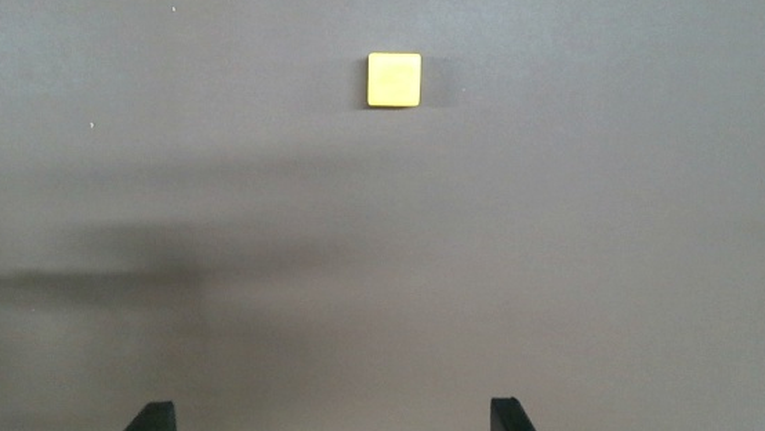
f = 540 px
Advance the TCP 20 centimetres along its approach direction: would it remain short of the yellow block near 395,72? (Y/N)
Y.
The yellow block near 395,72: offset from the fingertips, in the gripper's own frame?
Right: 1.6 inches, then up: 6.1 inches, then forward: 14.9 inches.
